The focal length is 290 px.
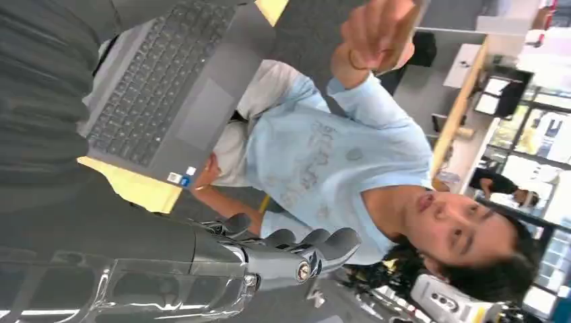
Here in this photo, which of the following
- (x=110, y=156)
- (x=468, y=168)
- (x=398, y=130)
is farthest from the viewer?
(x=468, y=168)

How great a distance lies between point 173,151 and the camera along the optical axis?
509 mm

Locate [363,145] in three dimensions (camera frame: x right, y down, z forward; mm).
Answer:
(192, -46, 722)

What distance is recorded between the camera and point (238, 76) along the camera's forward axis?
569 millimetres

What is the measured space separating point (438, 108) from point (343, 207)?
6.954 feet

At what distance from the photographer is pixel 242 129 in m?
0.88

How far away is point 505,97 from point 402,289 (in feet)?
5.56

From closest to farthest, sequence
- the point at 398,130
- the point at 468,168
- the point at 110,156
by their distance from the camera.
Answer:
the point at 110,156, the point at 398,130, the point at 468,168

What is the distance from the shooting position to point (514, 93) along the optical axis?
223.4cm

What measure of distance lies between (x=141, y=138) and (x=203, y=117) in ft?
0.40

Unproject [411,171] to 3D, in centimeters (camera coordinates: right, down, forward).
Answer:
(30.2, 1.9, 70.2)

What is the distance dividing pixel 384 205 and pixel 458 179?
2.18 meters

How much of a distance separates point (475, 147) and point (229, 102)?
251.0 centimetres

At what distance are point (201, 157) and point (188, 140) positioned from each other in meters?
0.06

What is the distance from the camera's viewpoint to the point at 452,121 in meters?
2.24

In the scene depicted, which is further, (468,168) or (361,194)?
(468,168)

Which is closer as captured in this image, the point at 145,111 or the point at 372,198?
the point at 145,111

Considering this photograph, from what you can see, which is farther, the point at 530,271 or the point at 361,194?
the point at 361,194

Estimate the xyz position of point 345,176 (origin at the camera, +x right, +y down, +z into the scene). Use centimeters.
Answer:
(15.0, 3.3, 73.0)

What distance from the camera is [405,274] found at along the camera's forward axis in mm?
1781

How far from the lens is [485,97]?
91.55 inches

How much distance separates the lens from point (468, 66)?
2209mm

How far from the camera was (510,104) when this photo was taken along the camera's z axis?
2.23 m
